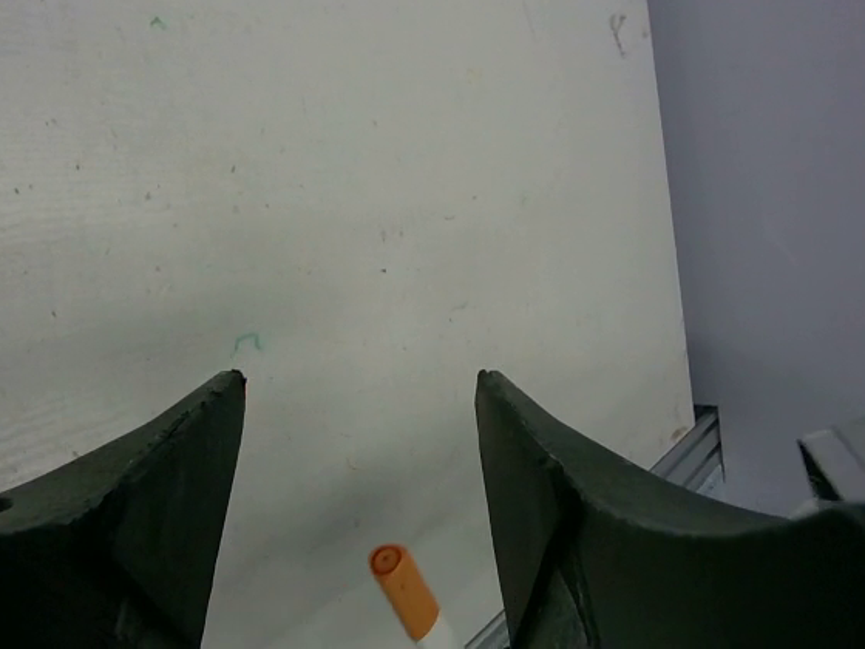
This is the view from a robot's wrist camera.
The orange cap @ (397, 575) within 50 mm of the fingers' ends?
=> no
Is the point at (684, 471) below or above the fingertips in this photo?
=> below
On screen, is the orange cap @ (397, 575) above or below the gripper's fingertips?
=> below
